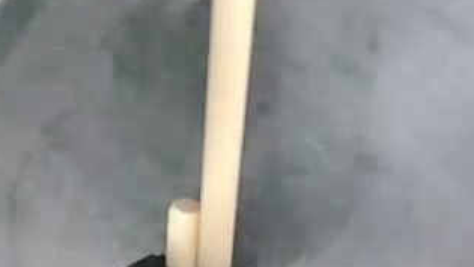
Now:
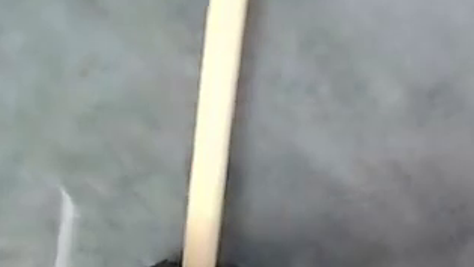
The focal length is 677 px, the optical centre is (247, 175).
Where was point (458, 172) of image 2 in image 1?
out of view
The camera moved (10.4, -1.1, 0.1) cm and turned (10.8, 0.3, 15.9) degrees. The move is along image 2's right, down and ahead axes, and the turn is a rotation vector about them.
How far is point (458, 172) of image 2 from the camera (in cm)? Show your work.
In image 1: out of view, so can't triangulate
Estimated depth ~ 11.9 cm
